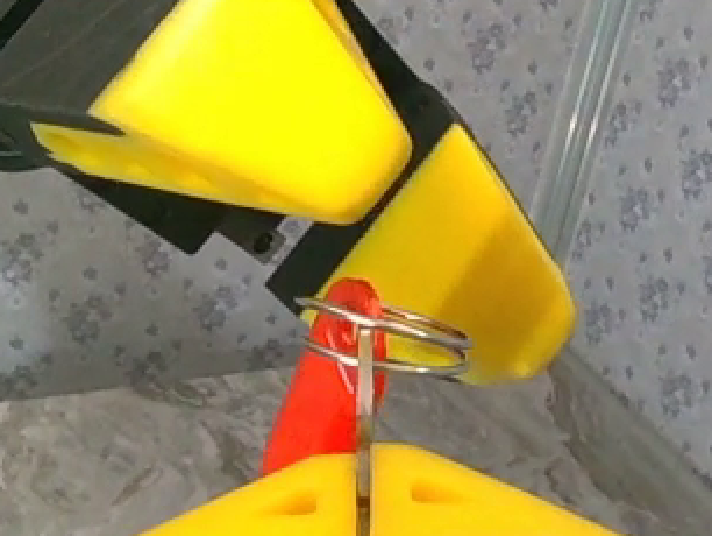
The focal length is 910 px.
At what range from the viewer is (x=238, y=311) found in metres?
0.867

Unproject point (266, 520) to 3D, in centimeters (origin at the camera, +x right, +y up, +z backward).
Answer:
(-0.8, -2.1, -7.9)

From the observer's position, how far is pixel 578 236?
955 mm

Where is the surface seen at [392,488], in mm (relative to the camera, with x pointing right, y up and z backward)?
(3, -19, -84)

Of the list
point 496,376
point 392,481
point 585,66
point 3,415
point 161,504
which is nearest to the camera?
point 392,481

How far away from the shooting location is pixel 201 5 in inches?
4.62

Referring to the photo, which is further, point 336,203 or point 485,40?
point 485,40

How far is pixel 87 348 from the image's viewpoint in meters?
0.818

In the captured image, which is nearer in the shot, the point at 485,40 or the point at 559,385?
the point at 485,40

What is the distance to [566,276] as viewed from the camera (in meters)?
0.978

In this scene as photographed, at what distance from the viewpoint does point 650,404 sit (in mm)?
883

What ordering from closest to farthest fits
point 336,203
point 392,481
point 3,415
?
point 392,481
point 336,203
point 3,415

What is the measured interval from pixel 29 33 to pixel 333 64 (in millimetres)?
52

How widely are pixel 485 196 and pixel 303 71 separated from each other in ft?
0.266

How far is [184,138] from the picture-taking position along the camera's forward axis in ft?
0.388

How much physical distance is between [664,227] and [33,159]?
772mm

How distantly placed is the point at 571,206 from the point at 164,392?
0.451 meters

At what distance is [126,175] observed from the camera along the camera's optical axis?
139mm

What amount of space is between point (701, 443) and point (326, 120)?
0.793 metres

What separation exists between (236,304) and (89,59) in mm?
744

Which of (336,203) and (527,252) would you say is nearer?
(336,203)

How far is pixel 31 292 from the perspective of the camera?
0.766 m

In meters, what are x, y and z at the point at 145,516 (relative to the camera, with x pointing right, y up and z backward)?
(-0.148, -0.172, -0.662)
